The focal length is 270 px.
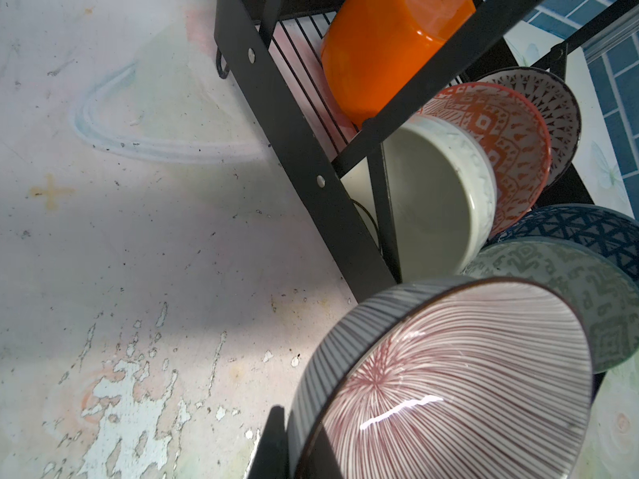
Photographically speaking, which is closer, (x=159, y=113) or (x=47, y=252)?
(x=47, y=252)

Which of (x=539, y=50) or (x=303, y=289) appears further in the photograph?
(x=539, y=50)

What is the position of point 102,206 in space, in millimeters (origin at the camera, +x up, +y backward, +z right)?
(22, -178, -155)

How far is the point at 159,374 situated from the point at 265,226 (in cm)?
12.8

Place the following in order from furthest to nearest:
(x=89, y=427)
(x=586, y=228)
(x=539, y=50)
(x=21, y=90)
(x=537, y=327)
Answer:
1. (x=539, y=50)
2. (x=586, y=228)
3. (x=21, y=90)
4. (x=89, y=427)
5. (x=537, y=327)

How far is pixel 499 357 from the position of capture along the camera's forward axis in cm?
11.7

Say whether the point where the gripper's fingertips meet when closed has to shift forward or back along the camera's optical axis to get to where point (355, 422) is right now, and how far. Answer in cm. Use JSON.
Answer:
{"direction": "forward", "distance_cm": 3.2}

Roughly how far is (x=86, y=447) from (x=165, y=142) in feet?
0.667

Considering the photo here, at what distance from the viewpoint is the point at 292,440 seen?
0.220 ft

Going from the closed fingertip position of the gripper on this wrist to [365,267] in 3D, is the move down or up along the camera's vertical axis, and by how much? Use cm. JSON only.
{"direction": "up", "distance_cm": 3.9}

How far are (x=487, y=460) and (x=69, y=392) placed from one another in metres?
0.228

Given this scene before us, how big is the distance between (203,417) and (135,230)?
0.133m

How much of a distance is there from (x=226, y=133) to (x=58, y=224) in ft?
0.452

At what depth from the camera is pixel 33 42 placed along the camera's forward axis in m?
0.186

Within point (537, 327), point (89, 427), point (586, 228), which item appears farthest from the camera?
point (586, 228)

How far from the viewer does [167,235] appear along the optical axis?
0.629ft

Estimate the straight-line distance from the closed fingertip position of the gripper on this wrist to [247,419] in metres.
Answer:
0.123

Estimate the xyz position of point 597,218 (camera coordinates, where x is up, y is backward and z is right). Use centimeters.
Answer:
(1.4, -22.9, 20.7)

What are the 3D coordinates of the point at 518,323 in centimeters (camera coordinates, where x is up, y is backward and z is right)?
(-3.0, -10.8, 7.4)

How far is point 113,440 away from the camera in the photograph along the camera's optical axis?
148mm

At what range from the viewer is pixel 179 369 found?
6.82 inches

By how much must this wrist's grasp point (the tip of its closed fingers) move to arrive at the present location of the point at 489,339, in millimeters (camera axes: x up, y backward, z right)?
(19, -26, 80)

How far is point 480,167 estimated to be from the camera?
0.158m

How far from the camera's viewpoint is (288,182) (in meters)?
0.247

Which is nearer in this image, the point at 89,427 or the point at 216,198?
the point at 89,427

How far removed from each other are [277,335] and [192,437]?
0.086 metres

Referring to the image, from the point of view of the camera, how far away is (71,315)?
0.154 metres
